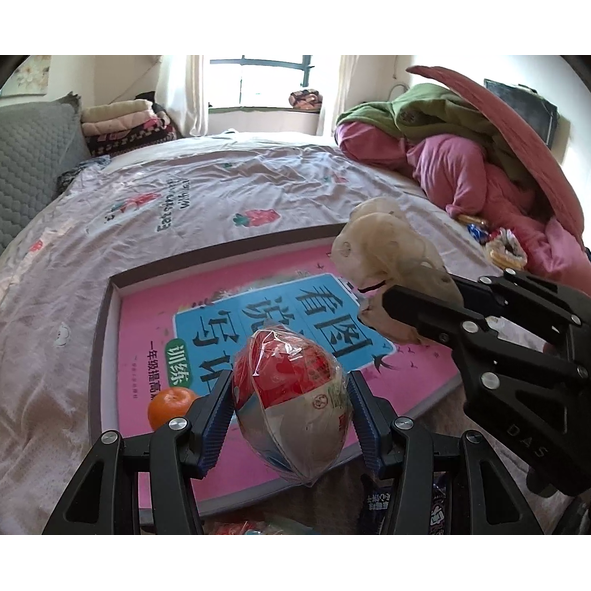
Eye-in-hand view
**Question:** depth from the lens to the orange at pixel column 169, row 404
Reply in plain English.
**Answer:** The picture puts the orange at pixel column 169, row 404 at a depth of 11.8 cm.

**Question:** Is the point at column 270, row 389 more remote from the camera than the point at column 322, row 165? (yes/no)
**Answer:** No.

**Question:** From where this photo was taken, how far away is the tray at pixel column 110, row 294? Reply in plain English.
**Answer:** The distance from the camera to the tray at pixel column 110, row 294 is 19.6 cm.

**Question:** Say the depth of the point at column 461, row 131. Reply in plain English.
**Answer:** From the lens, the point at column 461, row 131 is about 49.4 cm away.

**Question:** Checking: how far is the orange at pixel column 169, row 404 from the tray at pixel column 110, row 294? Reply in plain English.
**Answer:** The orange at pixel column 169, row 404 and the tray at pixel column 110, row 294 sit about 15.1 cm from each other.

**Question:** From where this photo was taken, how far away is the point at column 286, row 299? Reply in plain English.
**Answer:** In camera coordinates, the point at column 286, row 299 has a depth of 23.2 cm.

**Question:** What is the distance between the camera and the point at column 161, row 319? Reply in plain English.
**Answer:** Looking through the camera, the point at column 161, row 319 is about 20.5 cm away.

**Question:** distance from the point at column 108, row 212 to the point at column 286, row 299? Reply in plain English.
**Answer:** The real-world distance between the point at column 108, row 212 and the point at column 286, row 299 is approximately 41.5 cm.

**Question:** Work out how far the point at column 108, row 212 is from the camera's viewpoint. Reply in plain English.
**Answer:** The depth at the point at column 108, row 212 is 36.1 cm.

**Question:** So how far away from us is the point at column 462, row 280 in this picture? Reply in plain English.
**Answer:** The depth at the point at column 462, row 280 is 11.1 cm.

